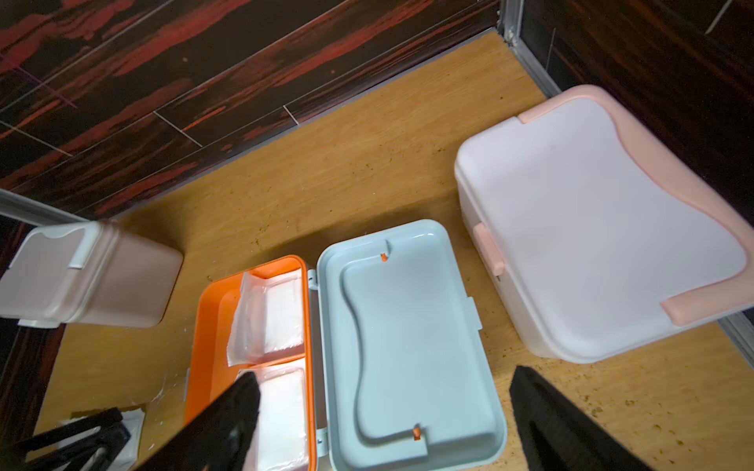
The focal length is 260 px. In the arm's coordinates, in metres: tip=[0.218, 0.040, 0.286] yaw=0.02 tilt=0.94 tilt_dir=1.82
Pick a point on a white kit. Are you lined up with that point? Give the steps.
White kit: pixel (592, 220)
Where the gripper would land, going straight down: (442, 374)
Error right in the picture ≈ 0.133 m
Error up in the picture ≈ 0.103 m
Picture right, in the arm's axes = (cos(yaw), sin(yaw)) = (cos(0.02), sin(0.02)) = (1.000, 0.020)
Picture up, in the arm's axes = (-sin(yaw), cos(yaw)) = (-0.020, 1.000)
Move = error right × picture right + error up × picture up = 0.133 × (1.000, 0.020) + 0.103 × (-0.020, 1.000) = (0.131, 0.106) m
New position = tip + move = (0.218, 0.040) + (0.131, 0.106) = (0.349, 0.146) m
Length of the move = √(0.131² + 0.106²) = 0.169 m
Lined up (within 0.02 m)? 0.169 ≥ 0.02, so no
